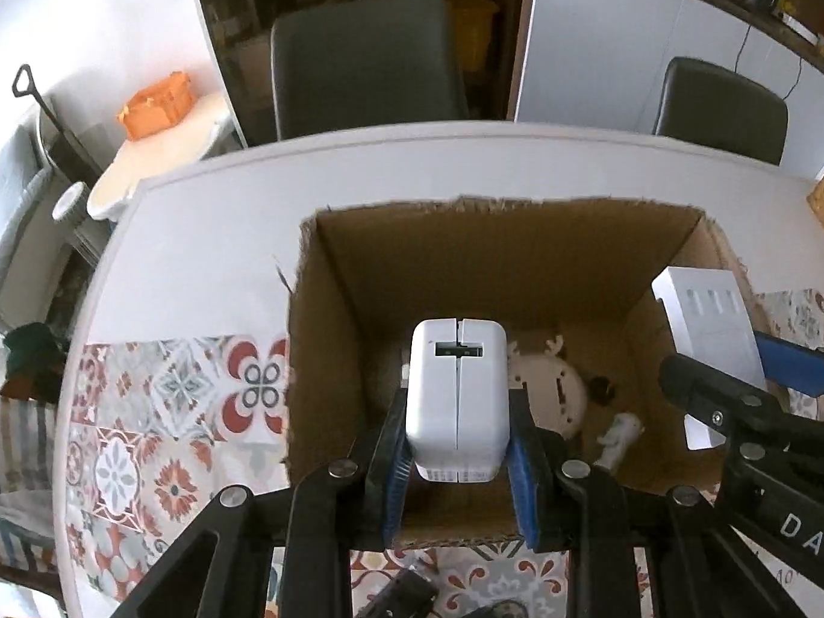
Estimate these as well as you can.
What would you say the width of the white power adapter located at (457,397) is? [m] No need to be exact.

For the white power adapter located at (457,397), the width is 0.03 m.

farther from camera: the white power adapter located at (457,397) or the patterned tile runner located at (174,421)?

Between the white power adapter located at (457,397) and the patterned tile runner located at (174,421), the object deeper in the scene is the patterned tile runner.

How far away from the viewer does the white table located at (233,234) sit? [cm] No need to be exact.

Relative to the camera, the white table located at (233,234) sits at a depth of 36 cm.

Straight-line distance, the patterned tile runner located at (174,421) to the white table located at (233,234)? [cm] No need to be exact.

A string stretched from the patterned tile runner located at (174,421) to the white table located at (233,234) would measure 22 cm.

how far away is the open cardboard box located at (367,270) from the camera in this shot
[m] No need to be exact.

Measured from the camera, the open cardboard box located at (367,270) is 0.21 m away.

